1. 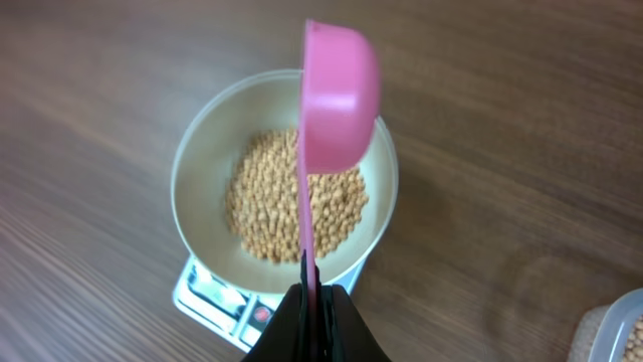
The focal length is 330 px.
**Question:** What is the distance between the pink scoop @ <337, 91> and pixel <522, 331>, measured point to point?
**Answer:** About 27.8 cm.

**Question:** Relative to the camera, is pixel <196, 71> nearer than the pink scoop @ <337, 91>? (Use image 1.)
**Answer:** No.

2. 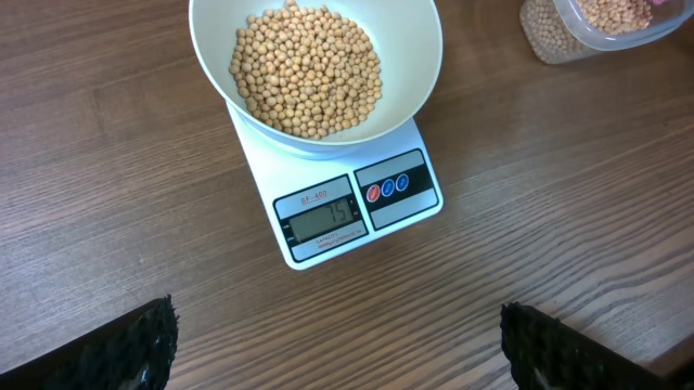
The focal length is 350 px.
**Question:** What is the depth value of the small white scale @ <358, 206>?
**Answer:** Roughly 30.3 cm from the viewpoint.

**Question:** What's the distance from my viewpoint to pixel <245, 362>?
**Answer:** Somewhere near 28.0 cm.

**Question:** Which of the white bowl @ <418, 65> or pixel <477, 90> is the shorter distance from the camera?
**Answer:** Should be the white bowl @ <418, 65>.

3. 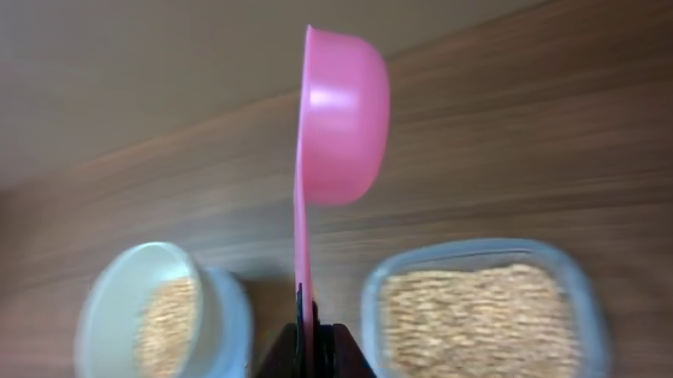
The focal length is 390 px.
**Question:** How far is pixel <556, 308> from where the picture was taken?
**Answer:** The camera is 29.9 cm from pixel <556, 308>.

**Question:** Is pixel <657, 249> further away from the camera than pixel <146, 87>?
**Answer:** No.

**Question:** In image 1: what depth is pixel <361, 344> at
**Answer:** That's 6.0 cm.

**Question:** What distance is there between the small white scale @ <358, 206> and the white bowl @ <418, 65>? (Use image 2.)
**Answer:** roughly 12.2 cm

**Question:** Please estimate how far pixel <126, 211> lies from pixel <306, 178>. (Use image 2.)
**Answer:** Somewhere around 14.6 cm.

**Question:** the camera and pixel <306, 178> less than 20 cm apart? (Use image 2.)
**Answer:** No.

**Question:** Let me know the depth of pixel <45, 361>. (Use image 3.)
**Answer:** 56.9 cm.

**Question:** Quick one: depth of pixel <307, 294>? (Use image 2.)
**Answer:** The camera is 29.8 cm from pixel <307, 294>.

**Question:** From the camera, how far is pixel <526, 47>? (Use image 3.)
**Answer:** About 43.9 cm from the camera.

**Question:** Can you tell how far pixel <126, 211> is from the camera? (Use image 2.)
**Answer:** The depth is 28.0 cm.

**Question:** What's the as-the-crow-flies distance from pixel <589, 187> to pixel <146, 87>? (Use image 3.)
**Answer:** Straight line: 56.8 cm.

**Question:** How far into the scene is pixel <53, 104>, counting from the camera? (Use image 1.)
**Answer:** 41.9 cm from the camera.

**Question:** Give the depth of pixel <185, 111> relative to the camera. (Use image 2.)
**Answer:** Pixel <185, 111> sits about 30.2 cm away.

